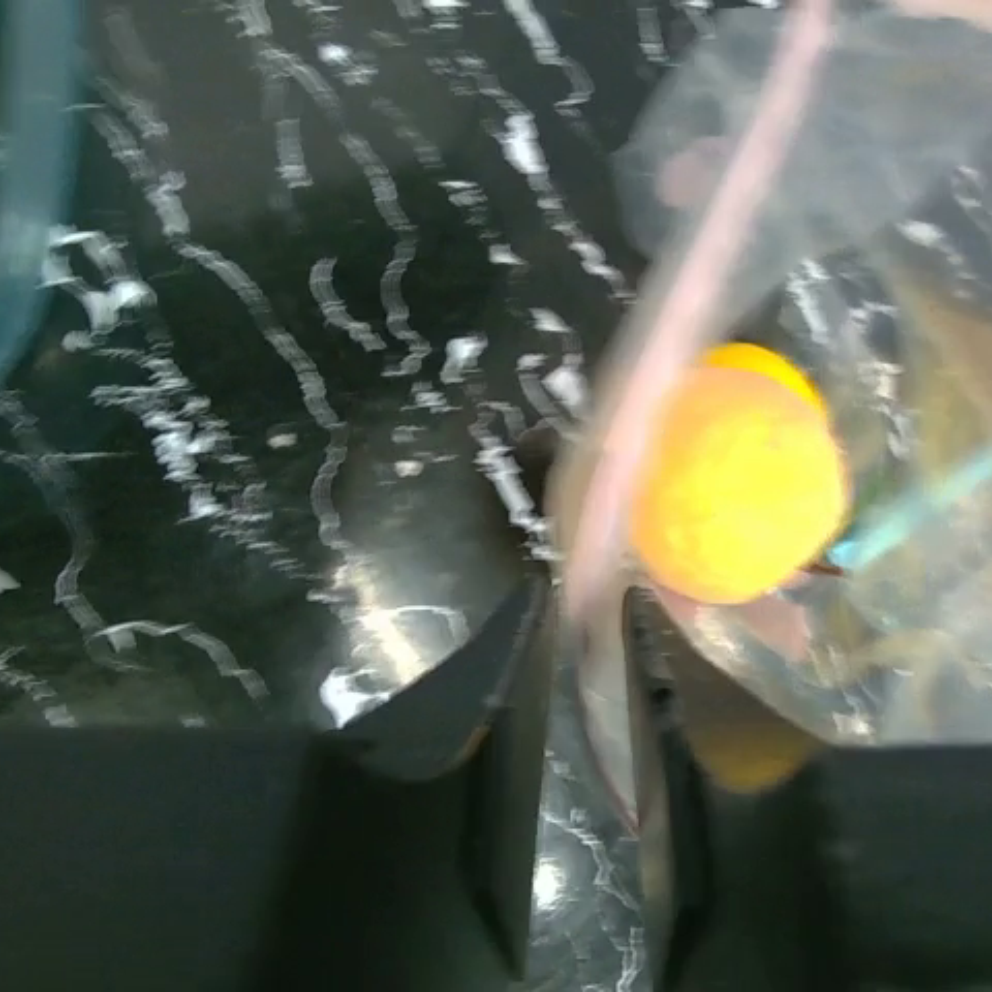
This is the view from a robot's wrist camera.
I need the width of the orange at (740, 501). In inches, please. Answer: 3 inches
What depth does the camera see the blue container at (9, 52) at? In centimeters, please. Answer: 28 centimeters
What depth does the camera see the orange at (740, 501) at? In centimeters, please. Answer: 25 centimeters
